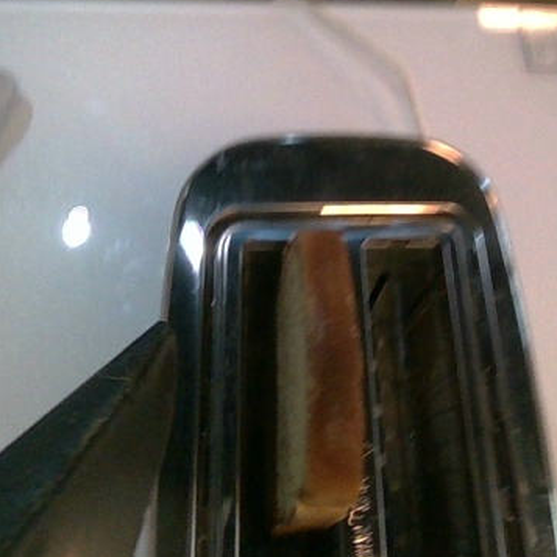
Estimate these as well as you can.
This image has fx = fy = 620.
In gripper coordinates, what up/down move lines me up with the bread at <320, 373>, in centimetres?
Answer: 7.7 cm down
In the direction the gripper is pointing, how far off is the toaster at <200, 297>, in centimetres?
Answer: About 12.9 cm
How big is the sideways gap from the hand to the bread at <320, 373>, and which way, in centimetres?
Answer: 1.7 cm left
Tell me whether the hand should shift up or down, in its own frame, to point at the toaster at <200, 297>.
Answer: Down
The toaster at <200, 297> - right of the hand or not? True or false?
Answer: False
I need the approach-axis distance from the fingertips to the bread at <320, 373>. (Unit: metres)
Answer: About 0.071 m
